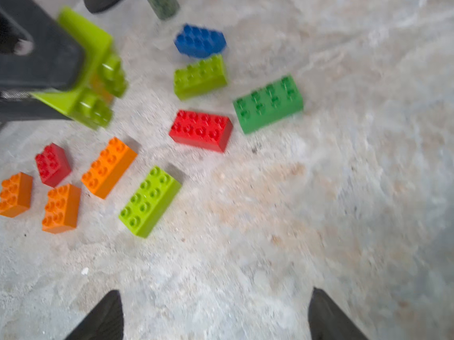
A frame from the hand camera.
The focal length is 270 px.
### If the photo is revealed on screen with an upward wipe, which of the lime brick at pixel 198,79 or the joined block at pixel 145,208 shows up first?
the joined block

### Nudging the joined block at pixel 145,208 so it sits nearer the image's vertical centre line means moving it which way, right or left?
right

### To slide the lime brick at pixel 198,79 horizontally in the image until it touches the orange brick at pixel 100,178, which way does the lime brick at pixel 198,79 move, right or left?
left

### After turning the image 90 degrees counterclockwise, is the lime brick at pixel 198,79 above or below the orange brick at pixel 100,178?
above

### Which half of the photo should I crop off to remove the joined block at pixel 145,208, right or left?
left

